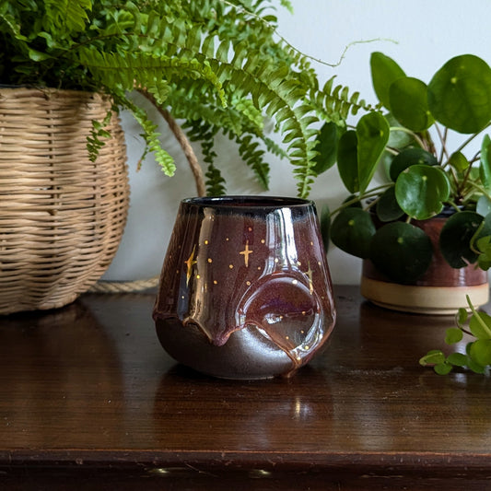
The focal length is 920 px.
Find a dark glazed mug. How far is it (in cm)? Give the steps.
Position in the image: (245, 286)
Edge pixels: (228, 377), (262, 196)
Span in the image = sqrt((262 - 228)^2 + (377 - 196)^2) = 184 px
True span ≈ 9.3 cm
Distance = focal length * true span / span in the image = 920 * 9.3 / 184 = 46.5 cm
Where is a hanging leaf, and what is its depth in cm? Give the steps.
Position in the image: (370, 146)
Edge pixels: (362, 192), (376, 112)
Span in the image = sqrt((376 - 362)^2 + (192 - 112)^2) = 81 px
True span ≈ 4.8 cm
Distance = focal length * true span / span in the image = 920 * 4.8 / 81 = 54.5 cm
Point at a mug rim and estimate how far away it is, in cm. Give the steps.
Position in the image: (248, 202)
Edge pixels: (181, 201), (312, 203)
Span in the image = sqrt((312 - 181)^2 + (203 - 201)^2) = 131 px
True span ≈ 7.2 cm
Distance = focal length * true span / span in the image = 920 * 7.2 / 131 = 50.6 cm
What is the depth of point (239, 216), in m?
0.46
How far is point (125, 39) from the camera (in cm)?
51.3
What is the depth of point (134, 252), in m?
0.72
